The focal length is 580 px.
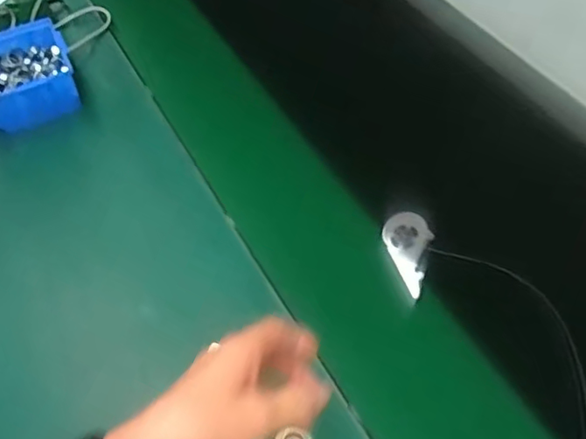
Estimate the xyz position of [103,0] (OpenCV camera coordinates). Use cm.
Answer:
(-27.0, -31.2, 80.3)

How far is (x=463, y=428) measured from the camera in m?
0.509

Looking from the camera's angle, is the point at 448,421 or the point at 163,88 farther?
the point at 163,88

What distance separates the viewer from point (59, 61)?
0.657m

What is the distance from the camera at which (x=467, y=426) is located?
20.06 inches

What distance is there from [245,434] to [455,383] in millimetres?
292

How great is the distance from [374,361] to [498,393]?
106 millimetres

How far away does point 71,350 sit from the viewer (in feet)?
2.455

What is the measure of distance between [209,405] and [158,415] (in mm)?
26

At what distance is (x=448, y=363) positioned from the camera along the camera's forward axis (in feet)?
1.766

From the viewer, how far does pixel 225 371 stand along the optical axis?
301mm

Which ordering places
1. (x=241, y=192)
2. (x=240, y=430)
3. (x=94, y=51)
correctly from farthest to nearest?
(x=241, y=192)
(x=94, y=51)
(x=240, y=430)

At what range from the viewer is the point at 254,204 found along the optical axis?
0.964 m

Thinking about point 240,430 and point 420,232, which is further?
point 420,232

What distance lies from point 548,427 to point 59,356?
574 mm

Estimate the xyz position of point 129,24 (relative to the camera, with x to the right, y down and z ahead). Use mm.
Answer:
(-236, -279, 814)

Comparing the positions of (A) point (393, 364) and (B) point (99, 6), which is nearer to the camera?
(A) point (393, 364)

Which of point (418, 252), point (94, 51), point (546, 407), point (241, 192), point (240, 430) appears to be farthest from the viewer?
point (241, 192)

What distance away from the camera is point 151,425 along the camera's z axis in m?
0.276

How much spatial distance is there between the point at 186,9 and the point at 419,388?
65.6 cm

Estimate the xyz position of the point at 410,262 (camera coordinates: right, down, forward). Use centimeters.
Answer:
(11.0, 4.1, 56.3)

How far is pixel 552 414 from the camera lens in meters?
0.503

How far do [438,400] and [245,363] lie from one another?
274 mm
